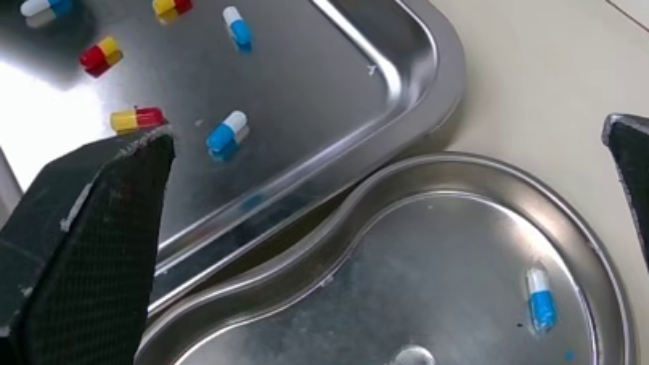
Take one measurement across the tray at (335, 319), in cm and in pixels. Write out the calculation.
Physical size ≈ 15.0 cm
Edge pixels: (159, 319), (630, 319)
Apparent size = 630 - 159 = 471 px
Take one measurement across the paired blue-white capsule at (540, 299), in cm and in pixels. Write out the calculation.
Physical size ≈ 2.2 cm
Edge pixels: (535, 266), (546, 331)
Apparent size = √((546 - 535)² + (331 - 266)²) = 66 px
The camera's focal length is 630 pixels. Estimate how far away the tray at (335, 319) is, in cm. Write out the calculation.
Distance = focal length · physical size / apparent size = 630 · 15.0 / 471 = 20.1 cm
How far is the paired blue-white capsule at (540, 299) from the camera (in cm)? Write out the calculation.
Distance = focal length · physical size / apparent size = 630 · 2.2 / 66 = 21.0 cm
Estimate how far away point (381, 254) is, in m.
0.226
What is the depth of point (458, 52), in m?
0.258
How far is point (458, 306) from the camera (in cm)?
21.8
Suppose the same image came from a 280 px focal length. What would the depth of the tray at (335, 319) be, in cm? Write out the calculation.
Distance = focal length · physical size / apparent size = 280 · 15.0 / 471 = 8.9 cm
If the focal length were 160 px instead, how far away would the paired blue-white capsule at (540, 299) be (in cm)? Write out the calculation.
Distance = focal length · physical size / apparent size = 160 · 2.2 / 66 = 5.3 cm
